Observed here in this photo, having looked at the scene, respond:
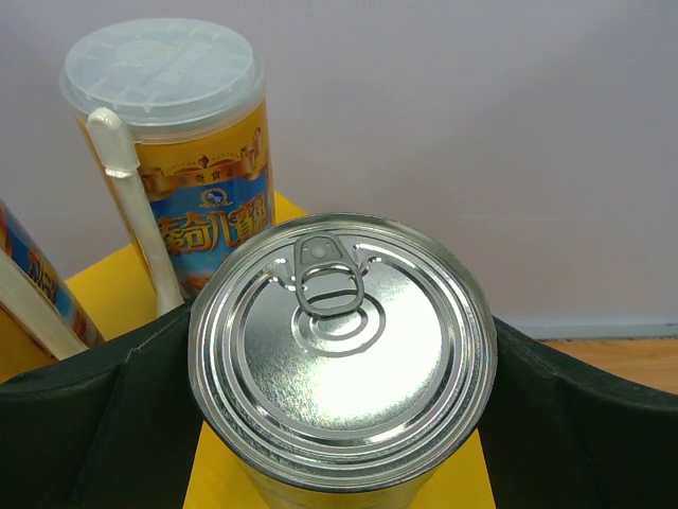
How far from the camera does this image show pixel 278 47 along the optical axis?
316mm

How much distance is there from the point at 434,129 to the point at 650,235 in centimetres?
34.9

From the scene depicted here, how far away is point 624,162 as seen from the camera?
1.400 ft

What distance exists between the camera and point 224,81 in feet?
0.44

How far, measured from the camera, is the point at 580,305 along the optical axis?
0.64 meters

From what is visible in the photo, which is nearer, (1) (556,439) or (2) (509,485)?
(1) (556,439)

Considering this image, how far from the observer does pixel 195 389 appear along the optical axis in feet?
0.32

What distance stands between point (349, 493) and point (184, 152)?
0.11 meters

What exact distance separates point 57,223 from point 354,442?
468 millimetres

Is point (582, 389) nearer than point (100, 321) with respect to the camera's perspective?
Yes

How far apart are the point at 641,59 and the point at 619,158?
4.19 inches

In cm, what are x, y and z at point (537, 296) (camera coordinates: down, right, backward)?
(5.7, 28.6, -61.4)

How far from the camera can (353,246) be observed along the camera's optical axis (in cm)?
12.2

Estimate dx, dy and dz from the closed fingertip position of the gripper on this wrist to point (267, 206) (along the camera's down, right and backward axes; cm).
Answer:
(-4.1, -3.4, -3.3)

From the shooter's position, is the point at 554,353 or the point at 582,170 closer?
the point at 554,353

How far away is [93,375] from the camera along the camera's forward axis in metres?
0.07

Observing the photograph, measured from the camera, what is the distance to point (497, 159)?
1.355 ft

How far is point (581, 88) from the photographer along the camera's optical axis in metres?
0.36

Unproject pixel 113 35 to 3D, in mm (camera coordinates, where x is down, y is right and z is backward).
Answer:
(-78, -81, -143)

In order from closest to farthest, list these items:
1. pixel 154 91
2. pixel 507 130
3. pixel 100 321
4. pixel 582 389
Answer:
pixel 582 389, pixel 154 91, pixel 100 321, pixel 507 130

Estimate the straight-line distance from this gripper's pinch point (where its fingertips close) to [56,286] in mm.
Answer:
106

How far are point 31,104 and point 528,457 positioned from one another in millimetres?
421

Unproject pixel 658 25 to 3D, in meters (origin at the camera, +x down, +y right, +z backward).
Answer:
(-0.184, 0.248, -0.325)

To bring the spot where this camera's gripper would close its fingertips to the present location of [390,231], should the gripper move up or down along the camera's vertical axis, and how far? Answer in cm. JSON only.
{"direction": "up", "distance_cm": 2.6}

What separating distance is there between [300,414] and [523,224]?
459 millimetres

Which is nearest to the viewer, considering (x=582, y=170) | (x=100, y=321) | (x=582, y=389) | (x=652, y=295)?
(x=582, y=389)

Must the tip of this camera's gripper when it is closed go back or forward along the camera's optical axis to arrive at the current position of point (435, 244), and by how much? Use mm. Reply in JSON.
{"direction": "back", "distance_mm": 27}
